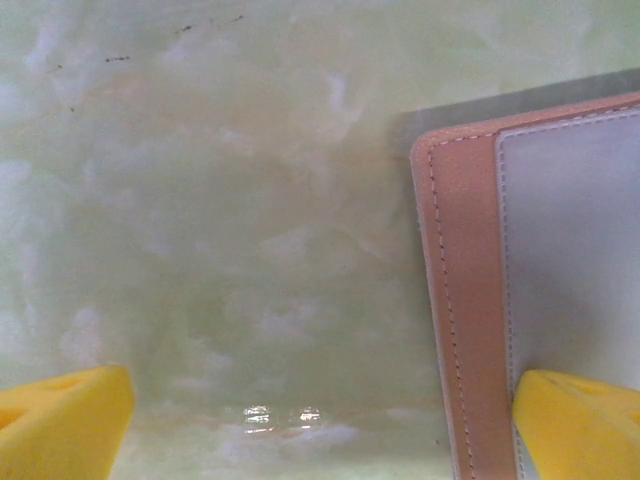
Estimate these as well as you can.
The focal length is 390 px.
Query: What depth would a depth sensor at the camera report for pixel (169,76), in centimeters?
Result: 8.7 centimetres
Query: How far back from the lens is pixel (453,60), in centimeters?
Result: 8.6 centimetres
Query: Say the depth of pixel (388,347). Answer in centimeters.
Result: 9.5 centimetres
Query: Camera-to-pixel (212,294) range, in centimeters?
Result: 9.4 centimetres
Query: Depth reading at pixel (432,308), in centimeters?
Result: 9.2 centimetres
